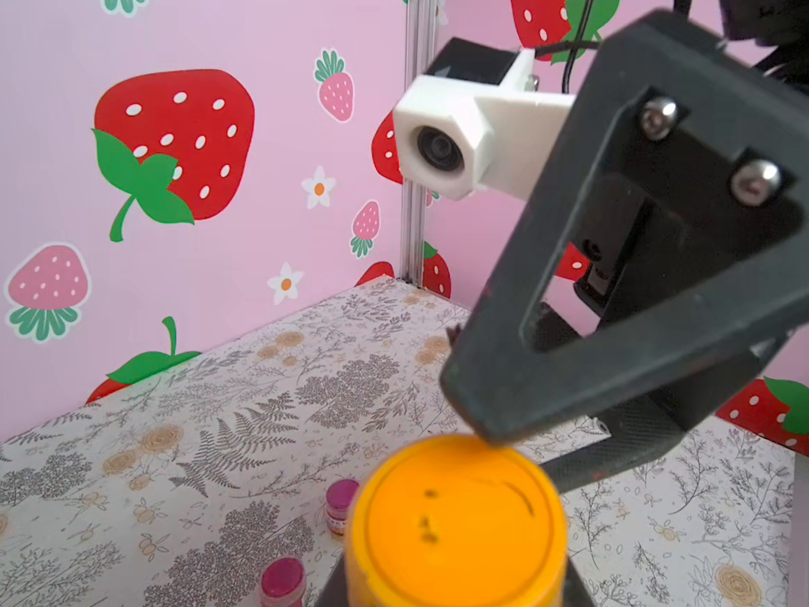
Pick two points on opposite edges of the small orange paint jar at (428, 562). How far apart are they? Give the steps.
Actual size ≈ 3.1 cm
Edge pixels: (345, 562), (566, 562)
Size in the image = 566 − 345 = 221 px
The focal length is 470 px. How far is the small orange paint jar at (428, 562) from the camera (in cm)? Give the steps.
Distance = focal length × actual size ÷ size in the image = 470 × 3.1 ÷ 221 = 6.6 cm
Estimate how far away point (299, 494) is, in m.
0.459
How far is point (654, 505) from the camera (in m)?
0.484
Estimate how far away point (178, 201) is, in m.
0.564
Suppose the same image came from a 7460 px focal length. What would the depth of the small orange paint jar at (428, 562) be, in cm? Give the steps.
Distance = focal length × actual size ÷ size in the image = 7460 × 3.1 ÷ 221 = 104.6 cm
